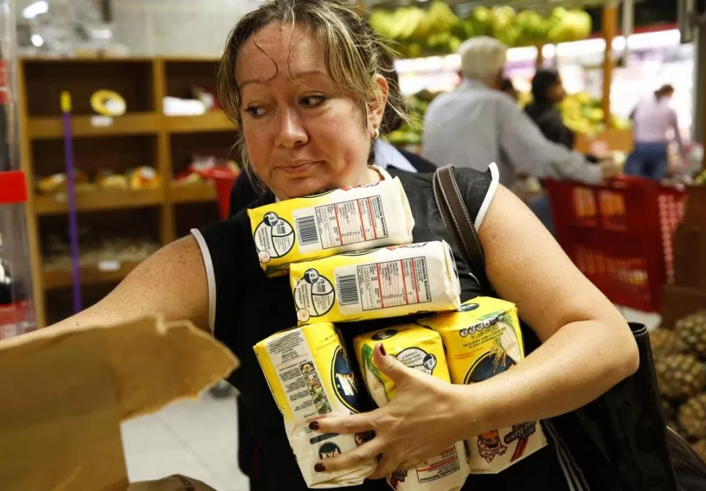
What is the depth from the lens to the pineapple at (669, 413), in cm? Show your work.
Edge pixels: (665, 399), (672, 427)
Real span across the line of sight: about 9.2 cm
Span in the image = sqrt((672 - 665)^2 + (427 - 399)^2) = 29 px
Focal length: about 760 px
Distance = focal length * real span / span in the image = 760 * 9.2 / 29 = 241.1 cm
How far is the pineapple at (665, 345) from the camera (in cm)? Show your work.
Edge pixels: (652, 354), (682, 344)
Real span across the line of sight: about 11.3 cm
Span in the image = sqrt((682 - 652)^2 + (354 - 344)^2) = 32 px
Distance = focal length * real span / span in the image = 760 * 11.3 / 32 = 268.4 cm
